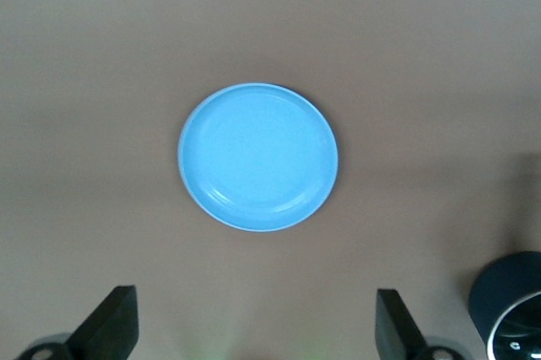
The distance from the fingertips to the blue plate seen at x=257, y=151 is thirty-seven centimetres.
